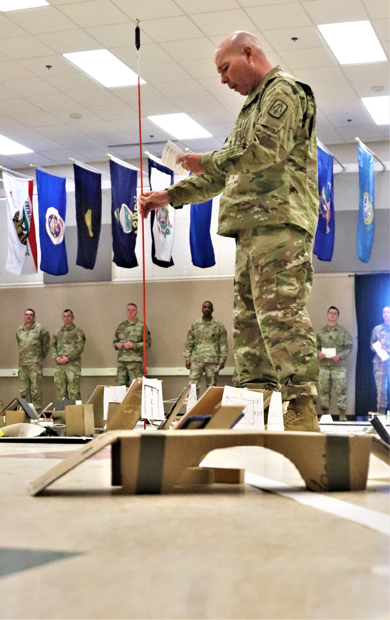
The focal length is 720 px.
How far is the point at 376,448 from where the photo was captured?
1.06 m

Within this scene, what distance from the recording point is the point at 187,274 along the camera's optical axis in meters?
12.4

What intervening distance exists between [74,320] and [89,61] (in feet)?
18.8

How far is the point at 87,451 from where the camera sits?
94 centimetres

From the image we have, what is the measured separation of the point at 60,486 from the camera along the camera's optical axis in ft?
3.58

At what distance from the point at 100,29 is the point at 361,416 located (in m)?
6.75

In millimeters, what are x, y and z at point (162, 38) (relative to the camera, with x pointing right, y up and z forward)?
(-353, 2970, 7859)

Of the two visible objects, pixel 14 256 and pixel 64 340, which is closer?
pixel 14 256

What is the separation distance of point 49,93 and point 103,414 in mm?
7089

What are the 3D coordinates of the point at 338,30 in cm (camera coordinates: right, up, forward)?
(153, 297, 765)

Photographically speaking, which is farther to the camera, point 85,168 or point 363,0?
point 85,168

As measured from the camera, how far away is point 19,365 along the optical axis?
12.9 m

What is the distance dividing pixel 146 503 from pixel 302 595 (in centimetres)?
44

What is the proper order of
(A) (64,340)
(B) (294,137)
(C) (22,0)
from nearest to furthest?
(B) (294,137), (C) (22,0), (A) (64,340)

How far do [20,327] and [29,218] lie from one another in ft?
10.4

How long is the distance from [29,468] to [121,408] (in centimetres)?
114

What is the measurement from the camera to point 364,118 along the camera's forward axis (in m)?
10.3

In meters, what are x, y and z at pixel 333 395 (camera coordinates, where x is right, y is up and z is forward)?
(2.20, -1.36, 11.38)

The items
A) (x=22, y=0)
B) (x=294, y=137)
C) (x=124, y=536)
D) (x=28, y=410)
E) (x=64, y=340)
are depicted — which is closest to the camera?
(x=124, y=536)

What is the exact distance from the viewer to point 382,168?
11406 mm

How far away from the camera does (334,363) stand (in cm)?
1112

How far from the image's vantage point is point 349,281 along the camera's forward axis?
450 inches
